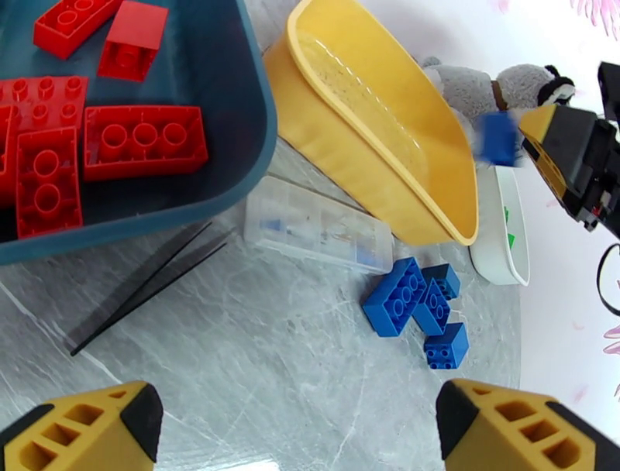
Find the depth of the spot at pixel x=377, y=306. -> 227 mm
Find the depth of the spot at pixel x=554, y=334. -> 547 mm
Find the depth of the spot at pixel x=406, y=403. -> 260 mm
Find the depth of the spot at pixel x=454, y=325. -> 295 mm
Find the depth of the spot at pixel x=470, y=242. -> 251 mm
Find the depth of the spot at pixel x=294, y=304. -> 203 mm
